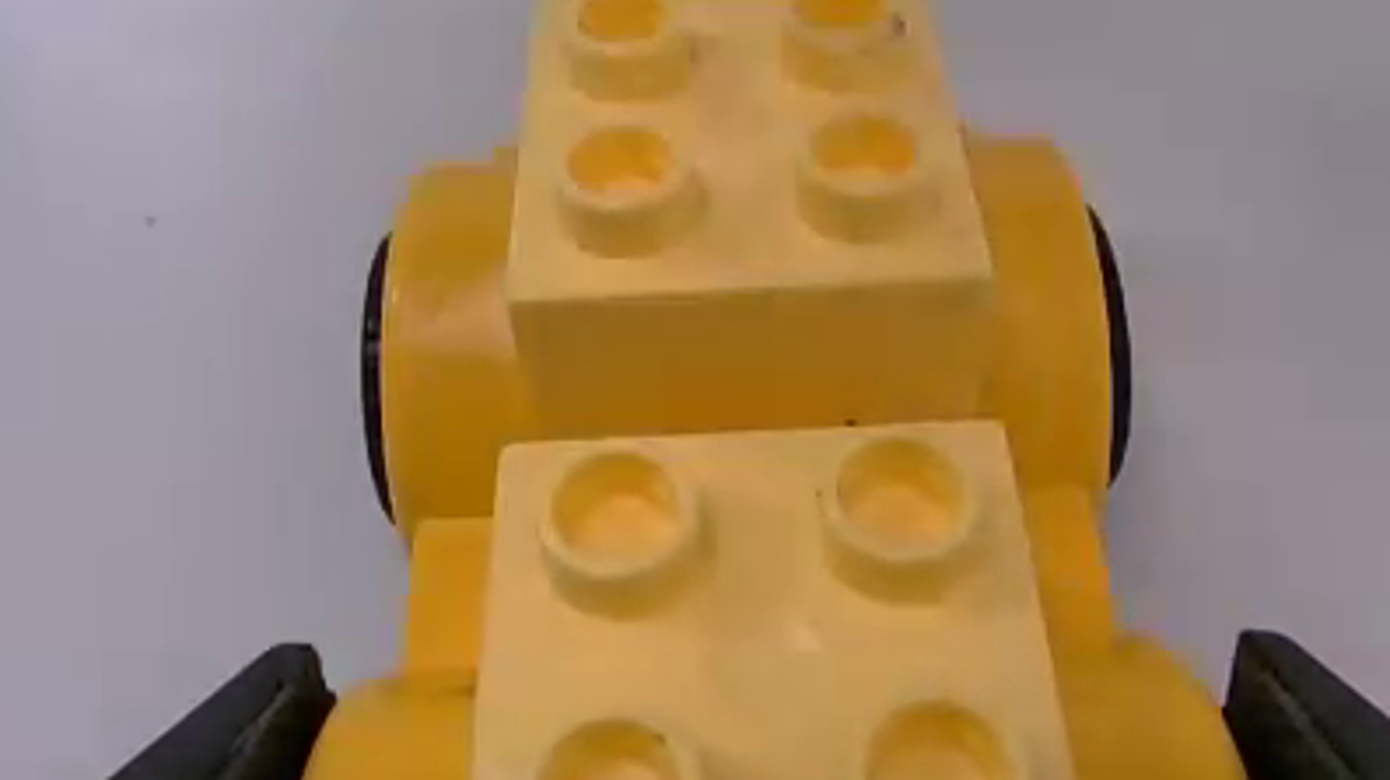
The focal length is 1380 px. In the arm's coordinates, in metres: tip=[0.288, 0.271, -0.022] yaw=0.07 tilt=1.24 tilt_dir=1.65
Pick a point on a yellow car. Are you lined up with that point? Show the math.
Yellow car: pixel (744, 365)
Spot straight below the gripper: (788, 721)
Gap right in the picture ≈ -0.002 m
Gap up in the picture ≈ 0.019 m
Picture right, in the arm's axes = (cos(yaw), sin(yaw)) = (cos(0.07), sin(0.07)) = (0.998, 0.070)
Picture up, in the arm's axes = (-sin(yaw), cos(yaw)) = (-0.070, 0.998)
Move = gap right × picture right + gap up × picture up = -0.002 × (0.998, 0.070) + 0.019 × (-0.070, 0.998) = (-0.003, 0.019) m
Goal = tip + move = (0.288, 0.271) + (-0.003, 0.019) = (0.285, 0.290) m
Length of the move = √((-0.003)² + 0.019²) = 0.019 m
Lined up (within 0.02 m)? 0.019 < 0.02, so yes
